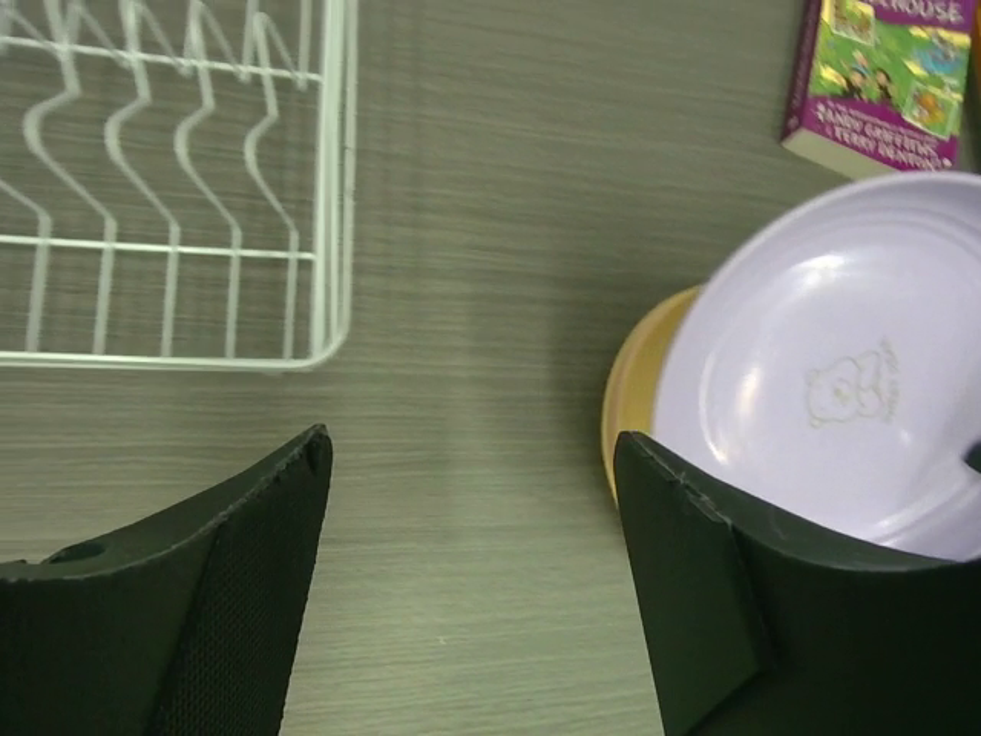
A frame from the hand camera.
### Measured only along the gripper's pointing direction, how far away from the fingertips is the rack at (x=178, y=138)? Tell me briefly.
It's 23.6 centimeters.

### Give the along-axis distance from the fingertip plane to the yellow plate at (x=632, y=384). Tell me briefly.
Looks like 13.1 centimeters.

### Which direction, left or right, aligns the end effector with the yellow plate at (x=632, y=384)? Tell me briefly.
Right, I think.

